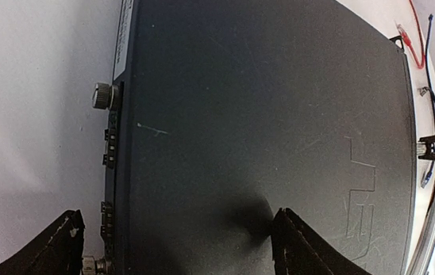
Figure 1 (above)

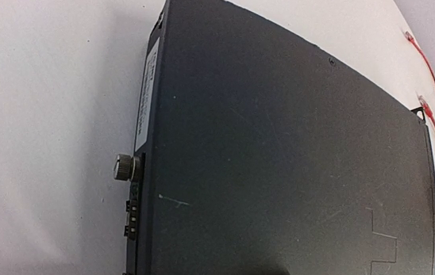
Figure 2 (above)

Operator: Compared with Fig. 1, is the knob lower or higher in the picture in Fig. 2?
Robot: Lower.
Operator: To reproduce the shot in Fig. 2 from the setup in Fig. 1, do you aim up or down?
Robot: Up.
